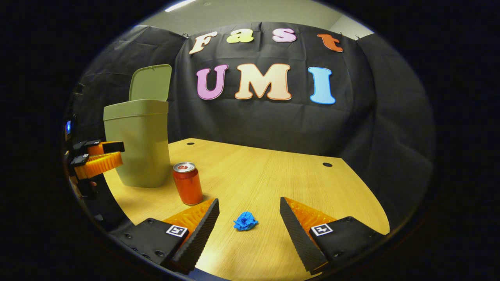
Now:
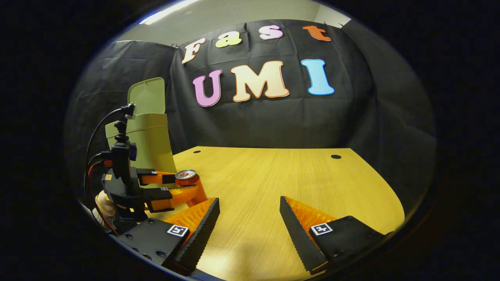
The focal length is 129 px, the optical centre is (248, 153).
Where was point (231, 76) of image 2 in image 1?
[236, 73]
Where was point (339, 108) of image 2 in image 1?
[337, 118]
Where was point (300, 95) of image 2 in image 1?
[302, 101]
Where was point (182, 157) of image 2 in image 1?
[175, 147]
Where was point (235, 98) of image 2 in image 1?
[237, 95]
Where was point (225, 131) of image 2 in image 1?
[221, 127]
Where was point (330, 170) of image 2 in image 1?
[321, 176]
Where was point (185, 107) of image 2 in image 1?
[185, 97]
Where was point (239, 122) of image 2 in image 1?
[236, 120]
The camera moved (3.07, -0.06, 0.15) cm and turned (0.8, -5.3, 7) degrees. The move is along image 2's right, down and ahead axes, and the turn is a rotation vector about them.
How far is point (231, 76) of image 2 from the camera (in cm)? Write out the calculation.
In image 1: (236, 73)
Lens distortion: too large to triangulate
Depth ≈ 70.7 cm
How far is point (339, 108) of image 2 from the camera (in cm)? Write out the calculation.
In image 1: (337, 118)
Lens distortion: too large to triangulate
Depth ≈ 53.3 cm
